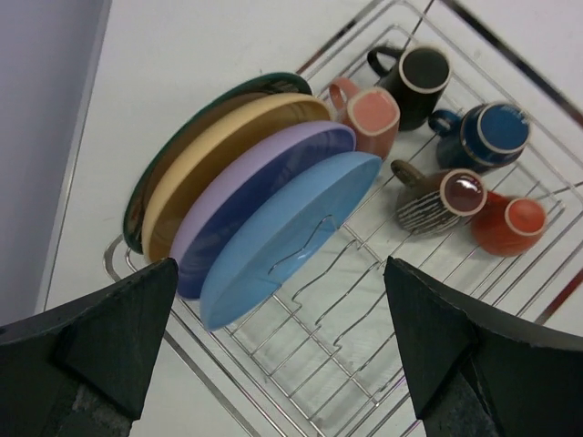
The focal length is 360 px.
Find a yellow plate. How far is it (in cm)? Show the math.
Location: (270, 114)
Edge pixels: (142, 229), (304, 95)
Size in the image = √((304 - 142)² + (229 - 95)²) = 210 px
Real size ≈ 14.7 cm
Distance = focal length × real size / size in the image = 360 × 14.7 / 210 = 25.2 cm
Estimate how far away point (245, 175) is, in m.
0.21
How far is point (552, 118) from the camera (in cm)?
43.8
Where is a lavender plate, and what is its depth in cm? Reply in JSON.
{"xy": [271, 163], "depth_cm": 21.9}
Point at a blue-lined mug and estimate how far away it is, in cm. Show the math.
Location: (485, 140)
Edge pixels: (438, 144), (529, 132)
Size in the image = √((529 - 438)² + (144 - 132)²) = 92 px
Real size ≈ 8.7 cm
Distance = focal length × real size / size in the image = 360 × 8.7 / 92 = 34.0 cm
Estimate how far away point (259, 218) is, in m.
0.22
